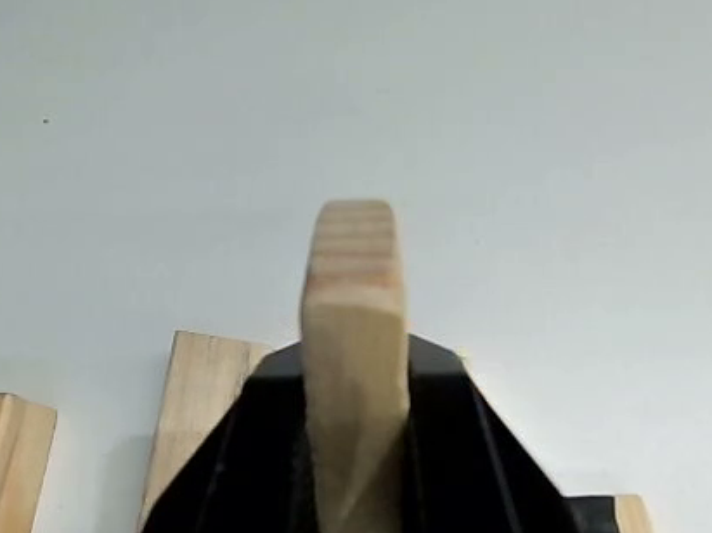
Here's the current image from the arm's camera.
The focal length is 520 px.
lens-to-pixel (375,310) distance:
2.4 inches.
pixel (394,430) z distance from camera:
2.5 inches.
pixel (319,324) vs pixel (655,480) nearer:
Pixel (319,324).
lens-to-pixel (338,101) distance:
10.3 inches.
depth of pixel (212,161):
9.9 inches.
